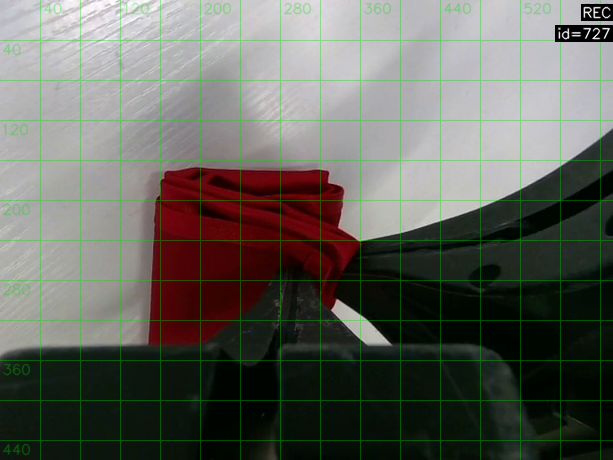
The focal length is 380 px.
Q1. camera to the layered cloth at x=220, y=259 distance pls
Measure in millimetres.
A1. About 144 millimeters

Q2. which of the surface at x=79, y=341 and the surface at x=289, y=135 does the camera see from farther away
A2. The surface at x=289, y=135

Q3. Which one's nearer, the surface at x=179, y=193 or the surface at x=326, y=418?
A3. The surface at x=326, y=418

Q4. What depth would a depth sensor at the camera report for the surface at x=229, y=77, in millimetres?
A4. About 146 millimeters

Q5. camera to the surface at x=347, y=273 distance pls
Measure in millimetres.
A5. About 139 millimeters

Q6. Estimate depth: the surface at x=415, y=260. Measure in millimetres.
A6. About 120 millimeters

